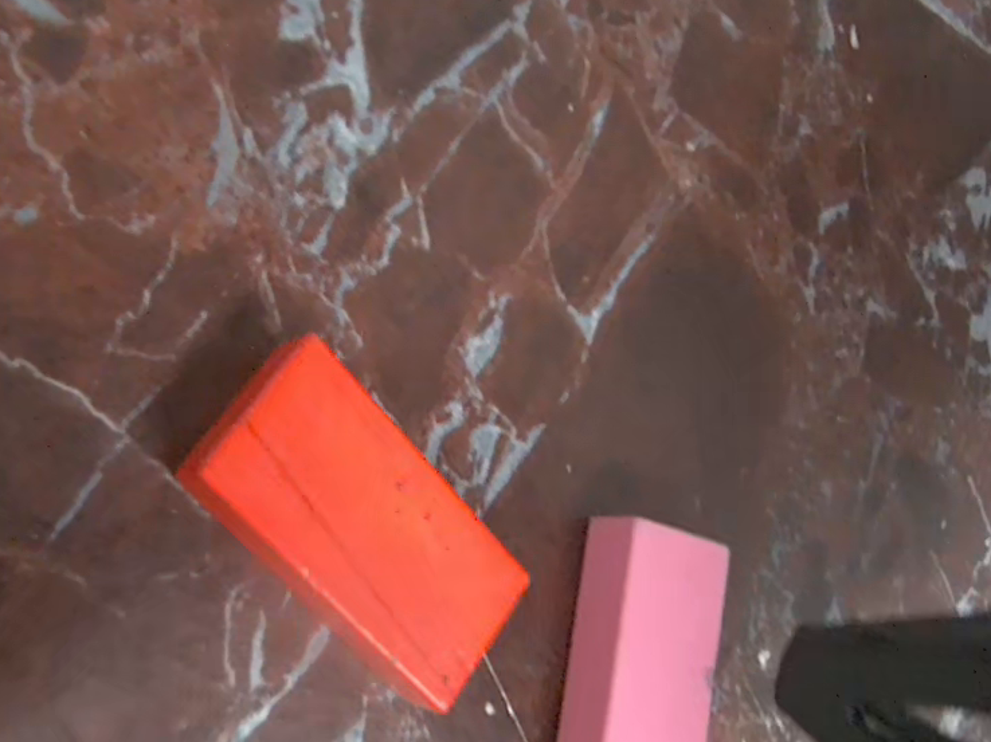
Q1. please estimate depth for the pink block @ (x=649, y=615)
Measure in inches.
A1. roughly 7.2in

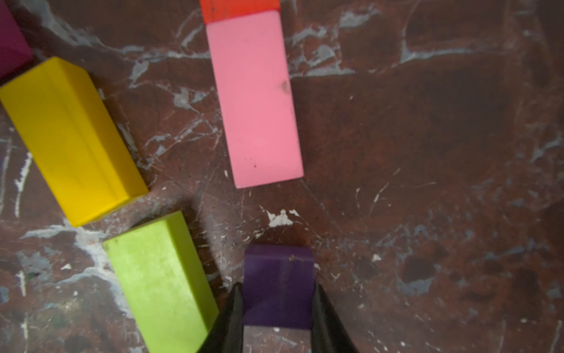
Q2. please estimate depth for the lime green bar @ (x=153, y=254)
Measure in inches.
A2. roughly 3.4in

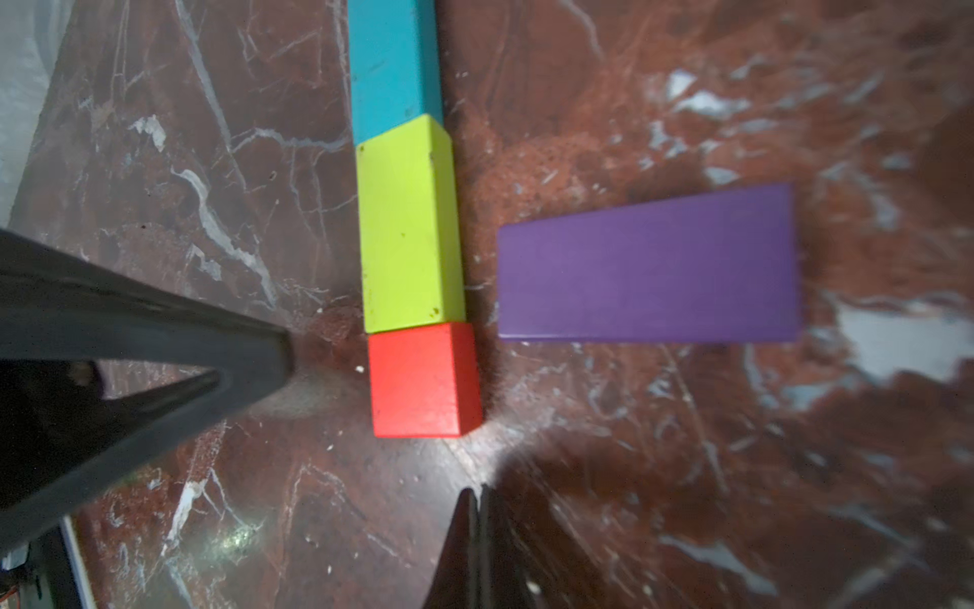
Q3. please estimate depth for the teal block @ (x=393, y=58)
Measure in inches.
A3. roughly 4.4in

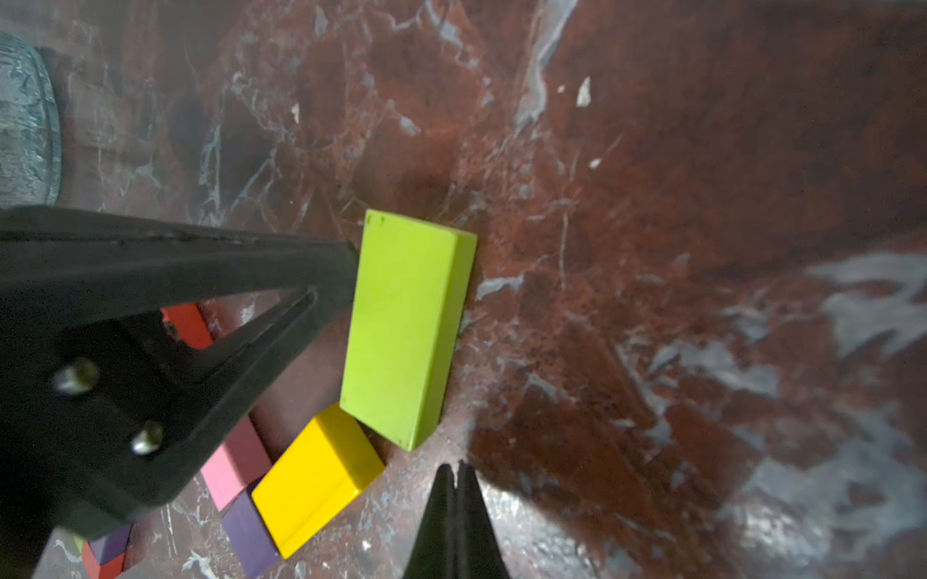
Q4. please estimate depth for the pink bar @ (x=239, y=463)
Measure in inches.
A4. roughly 5.7in

